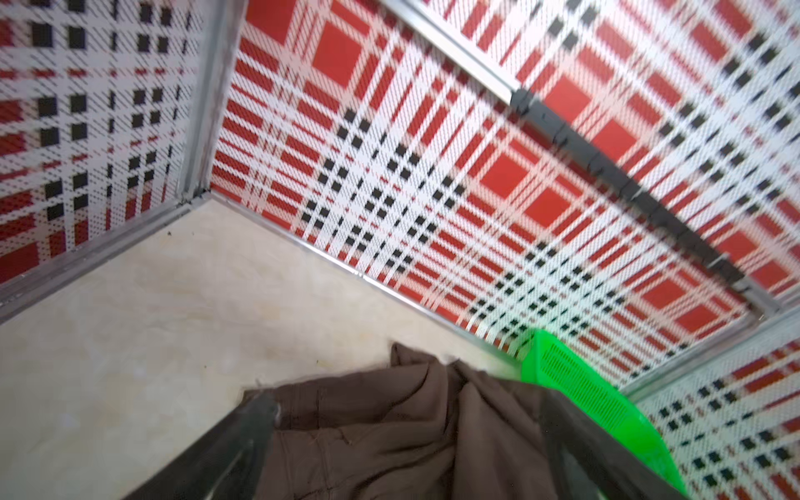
**how much do we shift the wrist sideways to center the fingers on the cloth @ column 418, row 429
Roughly is fine.**
Right: 0.02 m

**vertical offset of the cloth @ column 418, row 429 from the tool axis in the gripper's own frame?
a) down: 0.30 m b) up: 0.30 m**
a

**Along the gripper's axis, how far is the cloth @ column 418, row 429 ahead of the jaws?
a) 0.18 m b) 0.05 m c) 0.09 m**
a

